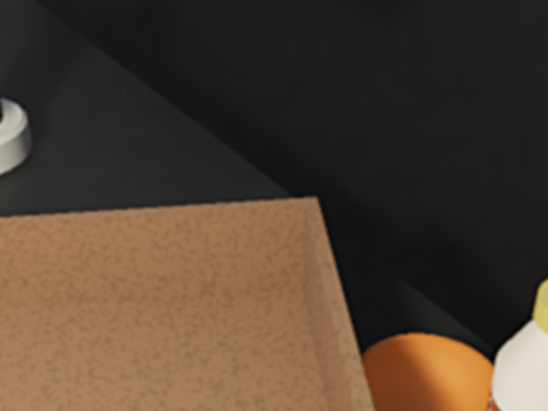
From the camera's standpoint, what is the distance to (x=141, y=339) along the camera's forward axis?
1.962 ft

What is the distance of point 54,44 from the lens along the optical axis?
3.254 feet

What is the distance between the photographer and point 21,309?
0.621m

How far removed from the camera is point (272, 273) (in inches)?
24.81

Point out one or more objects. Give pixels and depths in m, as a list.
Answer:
- bowl [427, 391]: 0.565 m

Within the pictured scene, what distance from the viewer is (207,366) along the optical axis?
57.9 centimetres

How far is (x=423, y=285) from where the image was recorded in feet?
3.297
